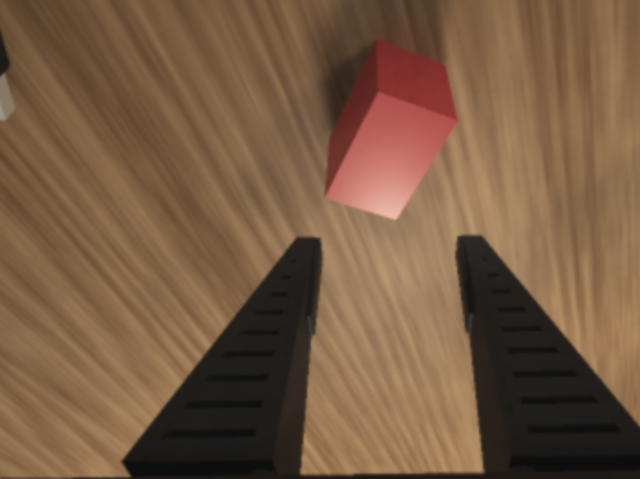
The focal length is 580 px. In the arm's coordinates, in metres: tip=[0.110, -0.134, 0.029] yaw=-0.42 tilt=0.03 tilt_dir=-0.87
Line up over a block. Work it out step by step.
Block: at (388, 130)
Going straight down, the gripper lands at: (384, 145)
Error right in the picture ≈ 0.001 m
Error up in the picture ≈ 0.006 m
Picture right, in the arm's axes = (cos(yaw), sin(yaw)) = (cos(-0.42), sin(-0.42)) = (0.913, -0.408)
Picture up, in the arm's axes = (-sin(yaw), cos(yaw)) = (0.408, 0.913)
Move = error right * picture right + error up * picture up = 0.001 * (0.913, -0.408) + 0.006 * (0.408, 0.913) = (0.003, 0.005) m
Goal = tip + move = (0.110, -0.134) + (0.003, 0.005) = (0.113, -0.129) m
Length of the move = sqrt(0.003^2 + 0.005^2) = 0.006 m
Lined up before the move (within 0.02 m)? 0.006 < 0.02, so yes
